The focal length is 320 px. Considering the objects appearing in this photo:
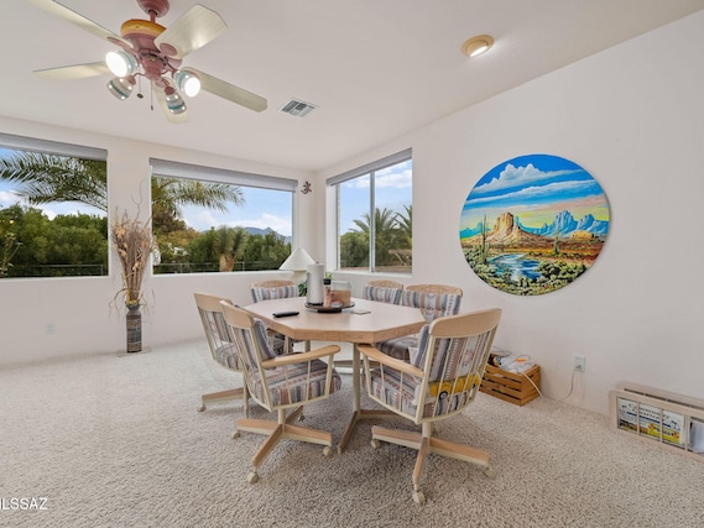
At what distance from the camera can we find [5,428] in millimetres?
1996

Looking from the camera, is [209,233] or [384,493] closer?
[384,493]

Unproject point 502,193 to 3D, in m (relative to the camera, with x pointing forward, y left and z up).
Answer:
(2.84, -1.29, 0.61)

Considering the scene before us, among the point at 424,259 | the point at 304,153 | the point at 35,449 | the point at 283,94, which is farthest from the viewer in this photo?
the point at 304,153

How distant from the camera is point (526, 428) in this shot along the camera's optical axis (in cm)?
216

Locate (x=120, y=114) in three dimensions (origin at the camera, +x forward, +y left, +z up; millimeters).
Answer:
(3059, 2298, 1484)

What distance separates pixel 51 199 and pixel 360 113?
11.8 ft

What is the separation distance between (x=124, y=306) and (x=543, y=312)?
4.43 m

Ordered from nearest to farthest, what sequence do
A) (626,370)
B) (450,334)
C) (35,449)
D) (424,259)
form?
(450,334) < (35,449) < (626,370) < (424,259)

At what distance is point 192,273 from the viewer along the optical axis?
14.2ft

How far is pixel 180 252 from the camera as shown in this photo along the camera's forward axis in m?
4.27

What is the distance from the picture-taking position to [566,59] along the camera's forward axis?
2.41m

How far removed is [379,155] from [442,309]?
238 cm

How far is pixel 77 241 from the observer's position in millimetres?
3569

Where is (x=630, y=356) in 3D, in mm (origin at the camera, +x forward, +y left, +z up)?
(2248, -1847, -618)

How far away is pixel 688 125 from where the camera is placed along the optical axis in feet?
6.63

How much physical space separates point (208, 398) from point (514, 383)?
2.32 meters

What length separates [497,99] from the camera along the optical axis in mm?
2886

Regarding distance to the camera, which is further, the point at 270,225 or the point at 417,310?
the point at 270,225

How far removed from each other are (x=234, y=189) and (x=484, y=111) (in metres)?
3.47

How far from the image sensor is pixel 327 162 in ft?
15.9

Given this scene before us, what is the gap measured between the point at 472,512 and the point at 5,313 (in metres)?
4.47

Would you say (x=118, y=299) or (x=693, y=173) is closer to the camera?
(x=693, y=173)
